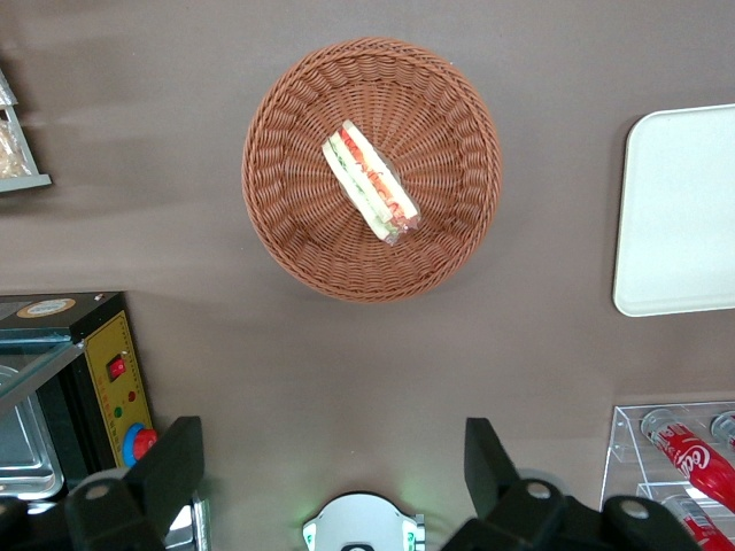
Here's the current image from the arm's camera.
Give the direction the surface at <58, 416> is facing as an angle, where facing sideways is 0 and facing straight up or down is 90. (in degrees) 88
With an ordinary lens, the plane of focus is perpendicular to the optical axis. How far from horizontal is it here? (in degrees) 18
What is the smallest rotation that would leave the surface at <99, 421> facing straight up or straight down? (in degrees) 81
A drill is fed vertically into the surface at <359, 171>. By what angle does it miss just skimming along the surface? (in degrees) 43
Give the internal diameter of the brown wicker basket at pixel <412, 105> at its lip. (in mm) 273
